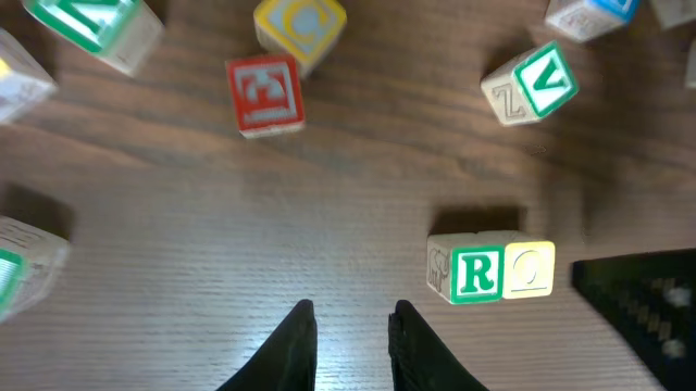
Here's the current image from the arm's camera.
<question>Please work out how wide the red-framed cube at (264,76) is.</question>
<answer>approximately 1.1 inches</answer>
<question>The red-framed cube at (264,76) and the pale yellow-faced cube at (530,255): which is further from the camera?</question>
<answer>the pale yellow-faced cube</answer>
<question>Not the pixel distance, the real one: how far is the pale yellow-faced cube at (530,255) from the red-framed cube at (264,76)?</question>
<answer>approximately 6.3 inches</answer>
